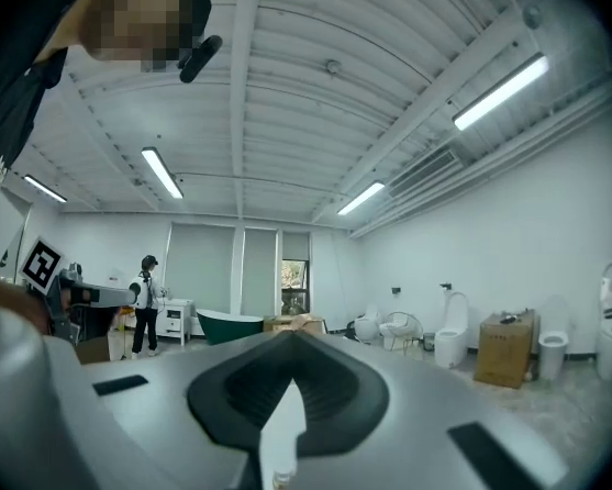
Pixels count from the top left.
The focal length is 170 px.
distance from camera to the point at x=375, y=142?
Looks like 188.6 cm.
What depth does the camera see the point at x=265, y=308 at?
It's 358.1 cm away.
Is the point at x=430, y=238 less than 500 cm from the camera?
Yes.
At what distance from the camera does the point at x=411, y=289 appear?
Looks like 298.8 cm.
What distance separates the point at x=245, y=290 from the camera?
Looks like 351.3 cm.
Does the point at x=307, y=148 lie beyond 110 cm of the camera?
Yes.
